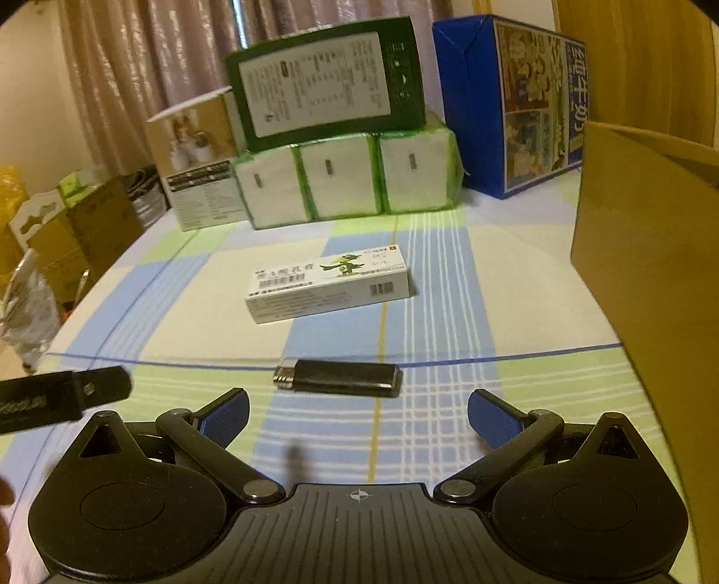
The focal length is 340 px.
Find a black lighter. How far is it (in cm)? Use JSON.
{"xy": [337, 377], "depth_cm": 20.5}
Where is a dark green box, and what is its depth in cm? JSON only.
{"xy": [328, 81], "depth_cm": 28.3}
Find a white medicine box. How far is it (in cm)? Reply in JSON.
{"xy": [328, 286], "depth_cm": 24.7}
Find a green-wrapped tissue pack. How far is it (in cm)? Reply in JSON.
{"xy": [346, 180], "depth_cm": 35.0}
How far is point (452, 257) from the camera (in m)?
0.290
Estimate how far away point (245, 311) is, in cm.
28.0
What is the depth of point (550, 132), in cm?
35.5
